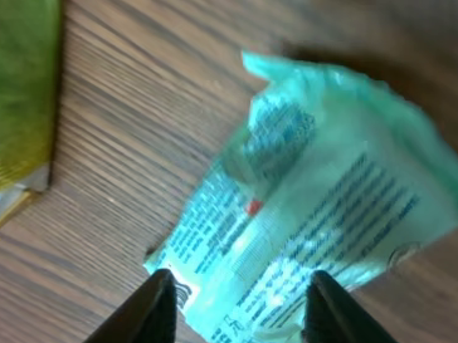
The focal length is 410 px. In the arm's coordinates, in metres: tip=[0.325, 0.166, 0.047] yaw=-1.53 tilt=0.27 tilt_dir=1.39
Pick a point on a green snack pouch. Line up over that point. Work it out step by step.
Green snack pouch: pixel (339, 187)
Where the gripper would land: (258, 241)
Gap right in the image: about 0.021 m
Gap up in the image: about 0.019 m
Image right, in the arm's axes = (cos(yaw), sin(yaw)) = (cos(-1.53), sin(-1.53)) = (0.041, -0.999)
Image up, in the arm's axes = (-sin(yaw), cos(yaw)) = (0.999, 0.041)
Move = gap right * image right + gap up * image up = 0.021 * (0.041, -0.999) + 0.019 * (0.999, 0.041) = (0.020, -0.020) m
Target = tip + move = (0.325, 0.166) + (0.020, -0.020) = (0.345, 0.146) m
Distance to move = sqrt(0.020^2 + (-0.020)^2) = 0.028 m
Lined up before moving (within 0.02 m)? 0.028 >= 0.02, so no
